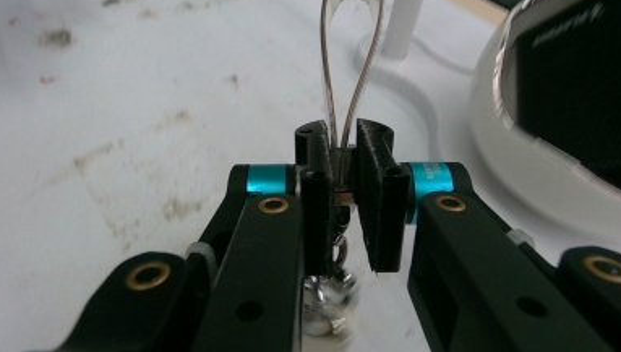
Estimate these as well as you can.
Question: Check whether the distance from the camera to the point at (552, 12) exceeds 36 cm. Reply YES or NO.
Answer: NO.

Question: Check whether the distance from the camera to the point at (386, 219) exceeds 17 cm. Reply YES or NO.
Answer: NO.

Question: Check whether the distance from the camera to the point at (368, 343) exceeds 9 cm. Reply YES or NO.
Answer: YES.

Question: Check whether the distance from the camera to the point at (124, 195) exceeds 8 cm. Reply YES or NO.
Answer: YES.

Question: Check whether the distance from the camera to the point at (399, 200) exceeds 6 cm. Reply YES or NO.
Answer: YES.

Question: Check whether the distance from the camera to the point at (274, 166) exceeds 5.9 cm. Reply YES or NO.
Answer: YES.

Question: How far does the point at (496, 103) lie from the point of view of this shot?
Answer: Its depth is about 15.9 cm.

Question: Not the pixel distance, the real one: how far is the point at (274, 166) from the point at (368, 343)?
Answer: Best guess: 10.8 cm.

